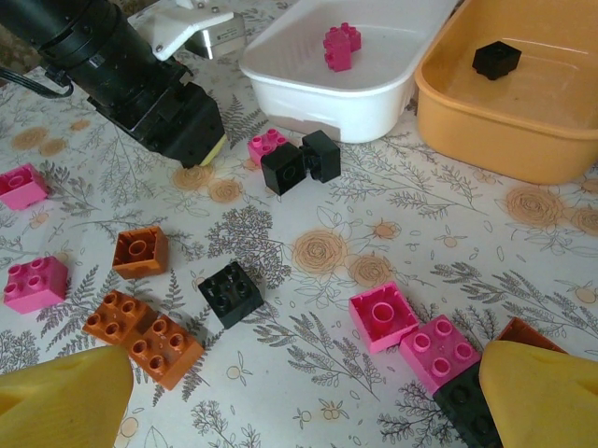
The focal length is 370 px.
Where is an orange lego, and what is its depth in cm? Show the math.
Location: (142, 247)
Opposite edges: (135, 229), (144, 276)
Size in the image = sqrt((144 - 135)^2 + (276 - 229)^2) = 48 px
Physical size: about 3.7 cm
Distance from the camera = focal length * physical size / size in the image = 370 * 3.7 / 48 = 28.5 cm
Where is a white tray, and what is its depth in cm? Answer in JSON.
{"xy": [356, 105], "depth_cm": 29.4}
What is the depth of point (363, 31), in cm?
47.0
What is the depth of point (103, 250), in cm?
29.7
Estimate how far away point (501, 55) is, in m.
0.371
